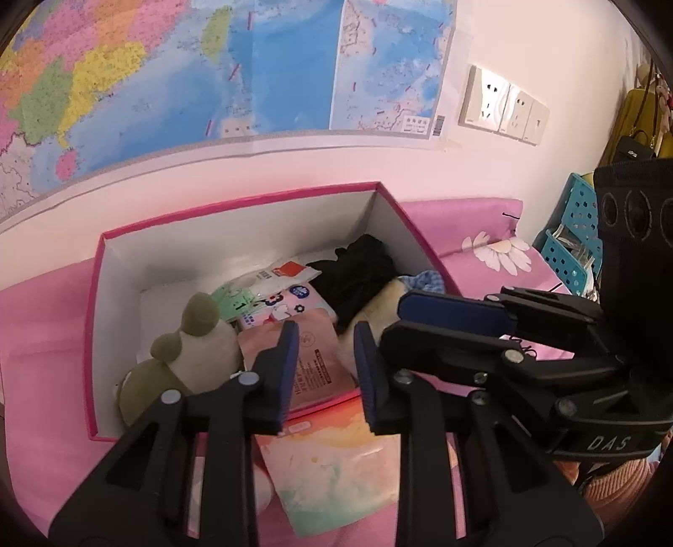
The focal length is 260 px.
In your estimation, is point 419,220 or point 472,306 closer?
point 472,306

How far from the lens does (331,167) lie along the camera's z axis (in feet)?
0.878

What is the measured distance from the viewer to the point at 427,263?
0.211 metres

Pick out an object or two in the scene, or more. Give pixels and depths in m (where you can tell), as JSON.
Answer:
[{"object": "white pack", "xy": [290, 271], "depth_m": 0.251}, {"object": "pink sheet", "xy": [37, 336]}, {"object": "map", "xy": [168, 75], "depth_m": 0.138}, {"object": "pastel packet", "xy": [337, 467], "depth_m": 0.125}]

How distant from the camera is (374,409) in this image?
0.228 feet

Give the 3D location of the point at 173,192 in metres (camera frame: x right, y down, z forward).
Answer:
(-0.153, -0.072, 0.220)

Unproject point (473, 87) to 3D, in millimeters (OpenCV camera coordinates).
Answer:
(184, -220, 227)

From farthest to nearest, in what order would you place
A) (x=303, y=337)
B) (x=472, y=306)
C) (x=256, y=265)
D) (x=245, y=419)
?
(x=256, y=265)
(x=303, y=337)
(x=472, y=306)
(x=245, y=419)

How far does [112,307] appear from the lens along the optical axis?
0.164 meters

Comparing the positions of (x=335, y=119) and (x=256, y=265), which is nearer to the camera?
(x=335, y=119)

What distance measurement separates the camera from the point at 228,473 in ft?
0.132

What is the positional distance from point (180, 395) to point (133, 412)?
114mm

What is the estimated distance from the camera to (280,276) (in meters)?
0.241

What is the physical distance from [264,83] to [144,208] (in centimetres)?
17.2

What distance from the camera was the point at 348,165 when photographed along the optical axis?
0.891 ft

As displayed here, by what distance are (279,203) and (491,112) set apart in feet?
1.038

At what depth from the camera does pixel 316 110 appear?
0.701 feet

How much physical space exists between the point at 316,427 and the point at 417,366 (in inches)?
3.98
